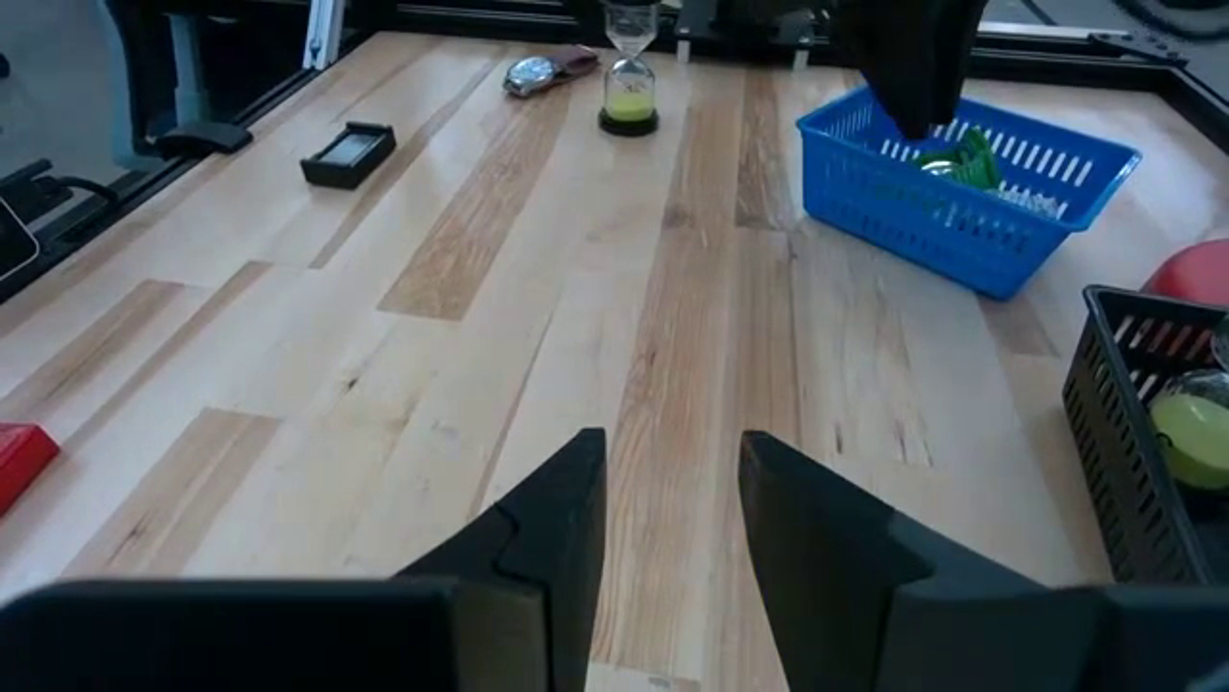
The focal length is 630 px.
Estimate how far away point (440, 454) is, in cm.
25.3
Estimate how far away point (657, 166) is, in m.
0.431
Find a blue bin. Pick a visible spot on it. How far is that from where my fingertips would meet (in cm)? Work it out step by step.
Where the fingertips would meet: pixel (676, 457), depth ≈ 10.9 cm
Blue bin: pixel (963, 231), depth ≈ 31.8 cm
Ahead = object depth - fingertip depth = 31.8 - 10.9 = 20.9 cm
Right of the fingertips ≈ 16.8 cm
Down from the fingertips ≈ -8.0 cm
Total distance = √(ahead² + right² + down²) = √(20.9² + 16.8² + (-8.0)²) = 28.0 cm
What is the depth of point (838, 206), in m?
0.364
